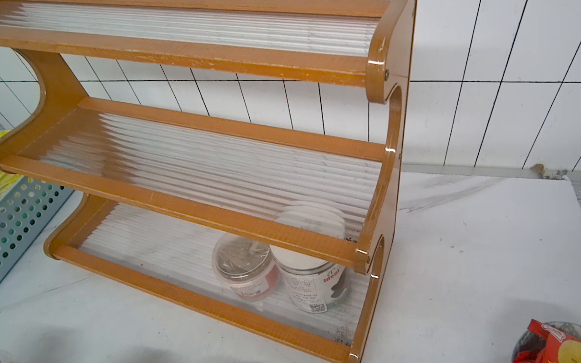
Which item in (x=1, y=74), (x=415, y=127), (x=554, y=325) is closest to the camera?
(x=554, y=325)

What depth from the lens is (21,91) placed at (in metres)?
0.705

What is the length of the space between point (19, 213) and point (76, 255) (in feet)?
0.437

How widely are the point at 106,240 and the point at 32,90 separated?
0.333 metres

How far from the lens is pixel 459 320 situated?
0.357m

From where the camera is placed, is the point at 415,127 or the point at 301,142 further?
the point at 415,127

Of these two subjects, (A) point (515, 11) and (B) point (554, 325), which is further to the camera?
(A) point (515, 11)

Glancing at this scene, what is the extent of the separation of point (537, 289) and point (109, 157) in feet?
1.870

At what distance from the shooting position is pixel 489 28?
1.302 ft

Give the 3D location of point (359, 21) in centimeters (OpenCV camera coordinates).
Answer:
(5.5, -11.4, 25.6)

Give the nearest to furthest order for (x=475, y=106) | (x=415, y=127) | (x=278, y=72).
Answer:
(x=278, y=72) < (x=475, y=106) < (x=415, y=127)

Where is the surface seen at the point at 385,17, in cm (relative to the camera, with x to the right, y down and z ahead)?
(6.1, -9.5, 20.6)

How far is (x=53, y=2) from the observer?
405 mm

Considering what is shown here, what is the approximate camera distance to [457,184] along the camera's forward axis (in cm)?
49.7

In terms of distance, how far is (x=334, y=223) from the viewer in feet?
0.996

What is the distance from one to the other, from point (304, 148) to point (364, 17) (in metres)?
0.151

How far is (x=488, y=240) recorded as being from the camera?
419 mm

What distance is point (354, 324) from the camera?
370mm

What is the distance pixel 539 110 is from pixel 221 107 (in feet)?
1.684

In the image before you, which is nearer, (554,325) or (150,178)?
(554,325)

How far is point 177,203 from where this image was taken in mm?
352

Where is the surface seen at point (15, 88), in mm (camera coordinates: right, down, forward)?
(-511, -159, 705)

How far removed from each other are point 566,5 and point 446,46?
5.36 inches
